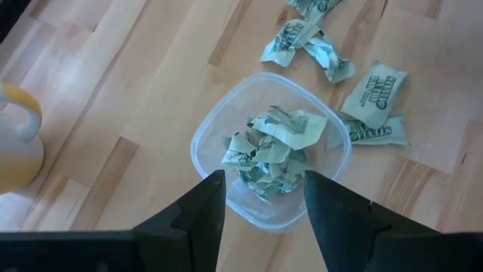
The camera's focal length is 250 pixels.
Compared with the fingertips, the pale green sachet at pixel (371, 100) sits off to the side by 9.0 cm to the right.
To point right at the pale green sachet at pixel (371, 100), the image-frame shift for the gripper is up.
